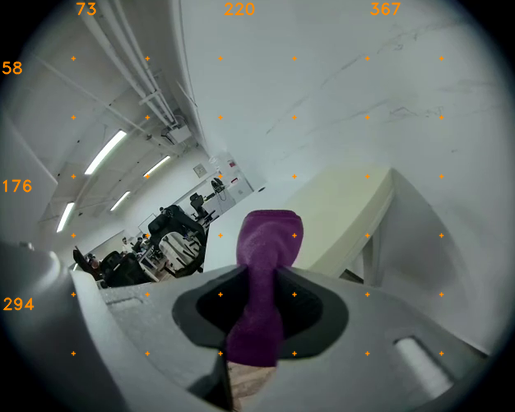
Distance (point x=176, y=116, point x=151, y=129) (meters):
0.80
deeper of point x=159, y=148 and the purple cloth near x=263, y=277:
point x=159, y=148
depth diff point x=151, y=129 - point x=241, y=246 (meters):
2.34
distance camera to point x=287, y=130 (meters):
0.47
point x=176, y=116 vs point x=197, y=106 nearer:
point x=197, y=106
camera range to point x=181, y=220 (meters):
1.60
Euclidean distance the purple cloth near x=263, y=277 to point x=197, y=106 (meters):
2.20
